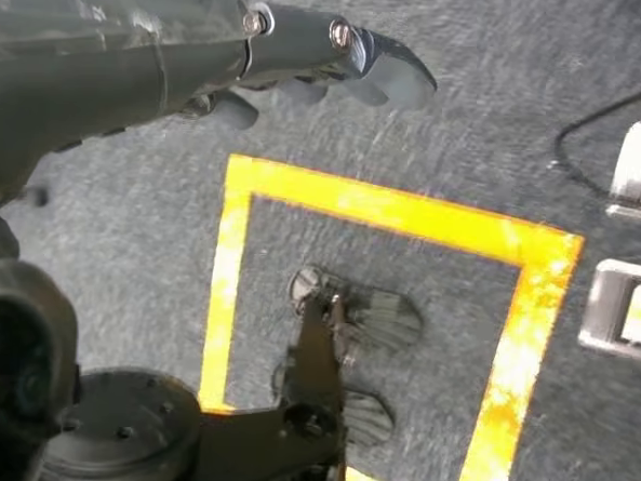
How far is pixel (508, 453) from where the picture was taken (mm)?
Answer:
Approximately 657 mm.
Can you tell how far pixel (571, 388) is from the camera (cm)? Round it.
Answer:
It's 61 cm away.
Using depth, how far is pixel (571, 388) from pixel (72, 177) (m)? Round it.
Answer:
Somewhere around 0.99 m.
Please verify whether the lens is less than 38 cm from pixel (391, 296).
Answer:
no
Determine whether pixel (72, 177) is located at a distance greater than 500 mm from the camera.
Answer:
yes
